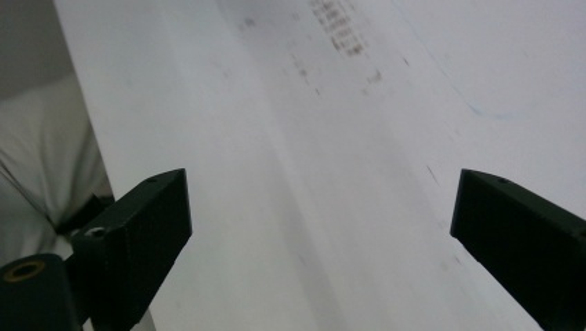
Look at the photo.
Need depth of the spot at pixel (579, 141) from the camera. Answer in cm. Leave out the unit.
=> 25.3
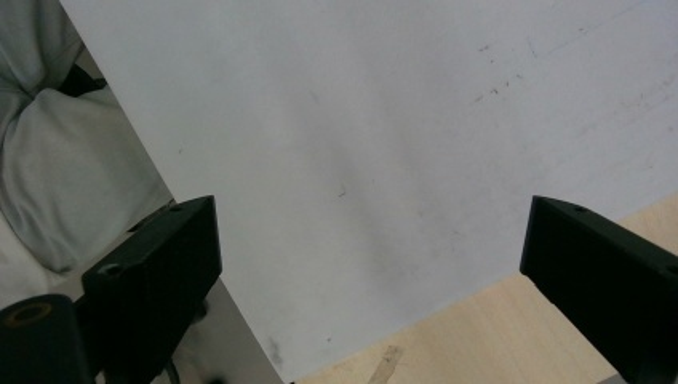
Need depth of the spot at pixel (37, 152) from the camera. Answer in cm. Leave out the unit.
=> 34.4
